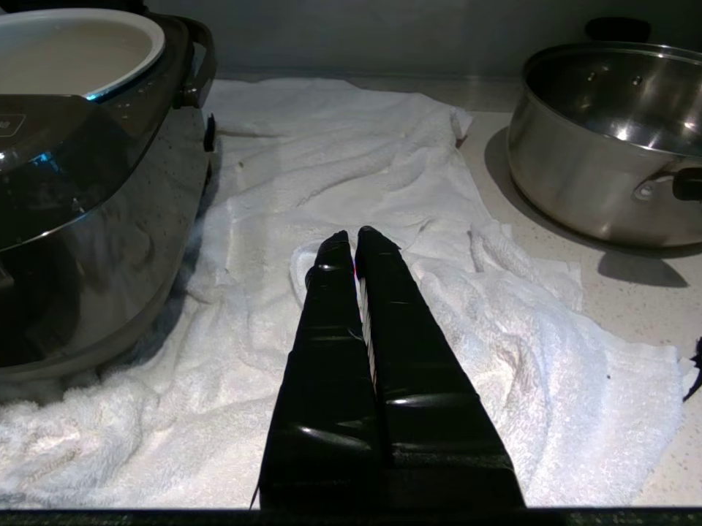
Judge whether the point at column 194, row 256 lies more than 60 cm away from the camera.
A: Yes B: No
B
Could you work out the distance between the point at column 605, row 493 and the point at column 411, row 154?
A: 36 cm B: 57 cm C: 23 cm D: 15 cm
A
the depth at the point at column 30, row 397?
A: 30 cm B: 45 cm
A
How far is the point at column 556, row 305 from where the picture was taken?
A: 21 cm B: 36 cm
B
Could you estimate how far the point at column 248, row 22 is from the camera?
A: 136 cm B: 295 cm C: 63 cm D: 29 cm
C
